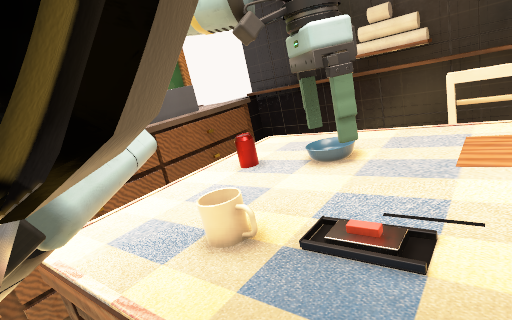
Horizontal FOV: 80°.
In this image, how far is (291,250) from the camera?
500 millimetres

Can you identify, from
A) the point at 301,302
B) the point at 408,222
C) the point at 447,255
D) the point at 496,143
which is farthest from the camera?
the point at 496,143

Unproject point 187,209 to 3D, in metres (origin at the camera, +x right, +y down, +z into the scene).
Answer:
(-0.174, 0.126, 0.778)

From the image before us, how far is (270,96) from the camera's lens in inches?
151.16

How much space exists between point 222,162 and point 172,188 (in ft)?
0.825

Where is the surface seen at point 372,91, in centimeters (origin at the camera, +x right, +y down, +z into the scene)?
(117.2, -68.9, 307.6)

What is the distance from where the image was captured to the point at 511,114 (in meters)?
2.481

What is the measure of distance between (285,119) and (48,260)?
334.3cm

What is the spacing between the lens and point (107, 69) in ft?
0.140

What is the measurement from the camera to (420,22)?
2.646 m

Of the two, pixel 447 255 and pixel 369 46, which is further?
pixel 369 46

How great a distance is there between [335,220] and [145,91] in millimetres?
547

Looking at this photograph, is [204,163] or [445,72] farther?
[445,72]

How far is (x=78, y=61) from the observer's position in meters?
0.020

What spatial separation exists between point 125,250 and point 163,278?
17.4cm

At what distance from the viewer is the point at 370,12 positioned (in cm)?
269.0

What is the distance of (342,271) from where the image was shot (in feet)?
1.391

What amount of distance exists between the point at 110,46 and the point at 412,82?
10.608 ft

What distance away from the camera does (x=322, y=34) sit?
1.050ft

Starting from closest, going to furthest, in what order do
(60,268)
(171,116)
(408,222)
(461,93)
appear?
(408,222) → (60,268) → (171,116) → (461,93)

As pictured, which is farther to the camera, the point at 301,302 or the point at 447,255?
the point at 447,255

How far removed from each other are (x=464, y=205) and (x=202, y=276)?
1.485ft

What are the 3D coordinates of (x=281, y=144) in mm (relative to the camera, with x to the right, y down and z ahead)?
(105, -64, 1258)
